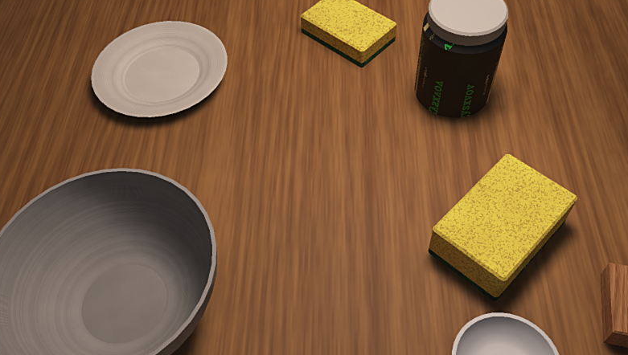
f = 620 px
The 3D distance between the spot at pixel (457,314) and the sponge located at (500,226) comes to 8.0 centimetres.
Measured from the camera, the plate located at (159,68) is 68.2 centimetres away.
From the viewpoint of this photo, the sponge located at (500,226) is 50.6 centimetres away.
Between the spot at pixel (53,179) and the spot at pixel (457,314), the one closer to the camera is the spot at pixel (457,314).
